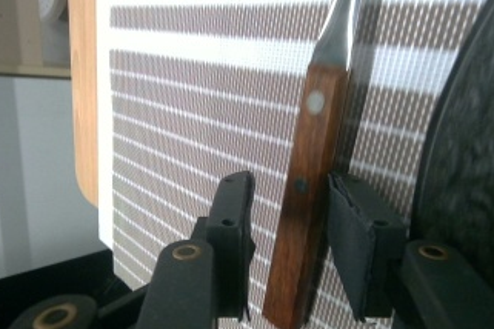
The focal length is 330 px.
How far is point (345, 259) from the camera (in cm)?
8.1
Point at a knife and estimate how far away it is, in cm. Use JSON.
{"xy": [300, 223], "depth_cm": 9.7}
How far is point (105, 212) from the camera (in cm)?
23.7
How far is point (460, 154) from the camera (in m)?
0.067
